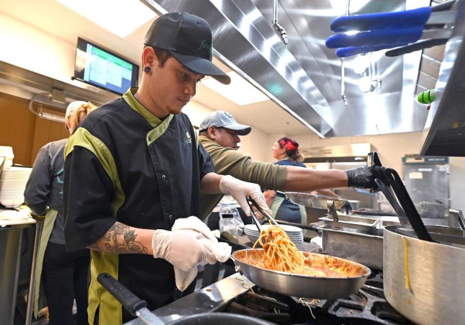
camera-to-black baseball cap located at (186, 42) distance (inches):
30.7
greater camera distance (the metal serving pan located at (302, 280), the white kitchen towel):
white kitchen towel
gripper opening for the metal tongs located at (399, 198) (inches):
1.7
distance camera to the metal tongs located at (399, 198) (inches):
22.1
